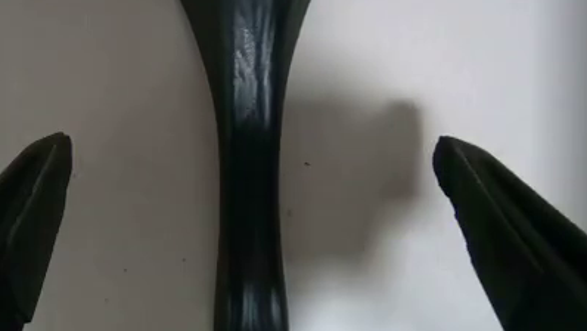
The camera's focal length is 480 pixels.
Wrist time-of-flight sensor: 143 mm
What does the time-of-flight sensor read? 143 mm
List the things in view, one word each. Fingers, handle, surface
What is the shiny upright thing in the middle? A black handle-like piece, flared at the top
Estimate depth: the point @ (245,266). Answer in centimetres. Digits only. 13.9
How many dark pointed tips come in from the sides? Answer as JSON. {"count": 2}
